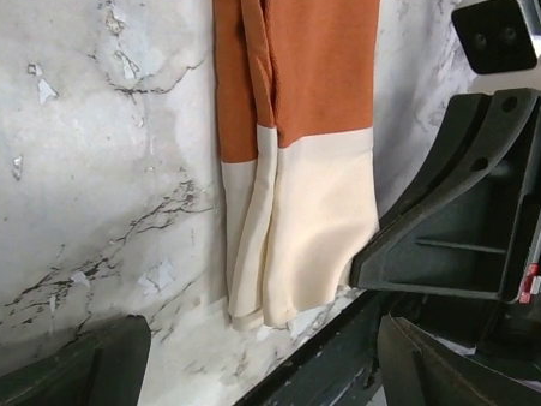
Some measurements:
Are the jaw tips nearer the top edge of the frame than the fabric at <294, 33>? No.
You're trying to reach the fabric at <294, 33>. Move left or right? I'd say right.
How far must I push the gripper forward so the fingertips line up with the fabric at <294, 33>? Roughly 72mm.
